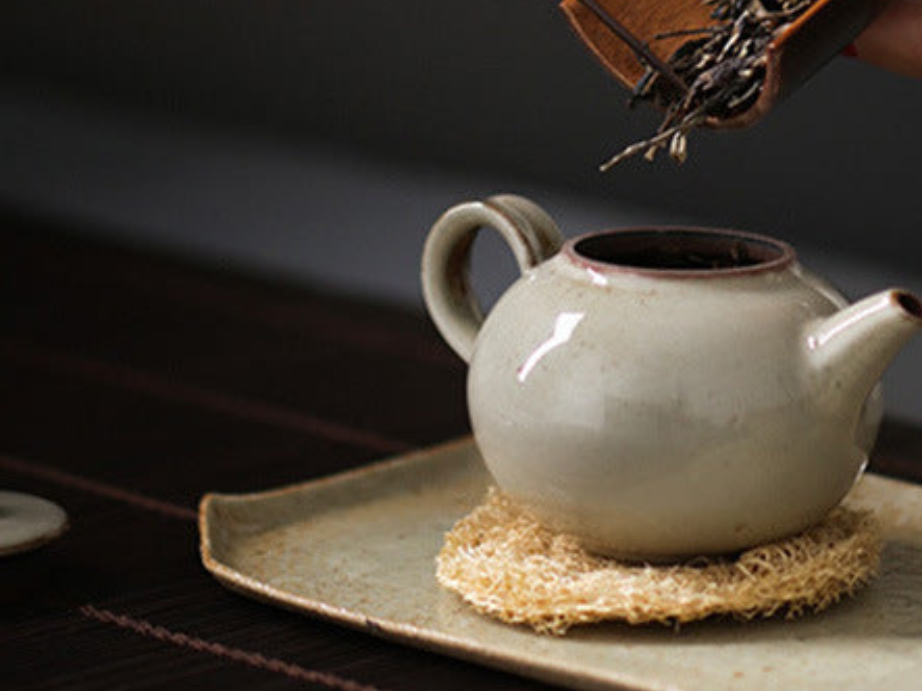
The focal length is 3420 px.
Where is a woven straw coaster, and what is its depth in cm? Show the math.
Position in the image: (648, 592)
Endpoints: (436, 571), (873, 571)
Size in the image = 873 − 436 = 437 px
Real size ≈ 8.6 cm
Depth = focal length × real size / size in the image = 3420 × 8.6 / 437 = 67.3 cm
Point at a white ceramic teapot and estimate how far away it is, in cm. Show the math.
Position in the image: (664, 377)
Endpoints: (431, 315), (873, 436)
Size in the image = √((873 − 431)² + (436 − 315)²) = 458 px
Real size ≈ 9.0 cm
Depth = focal length × real size / size in the image = 3420 × 9.0 / 458 = 67.2 cm
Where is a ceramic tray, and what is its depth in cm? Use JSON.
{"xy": [848, 650], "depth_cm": 65.3}
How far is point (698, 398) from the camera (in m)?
0.662
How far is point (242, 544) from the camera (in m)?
0.713
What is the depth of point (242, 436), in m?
0.838
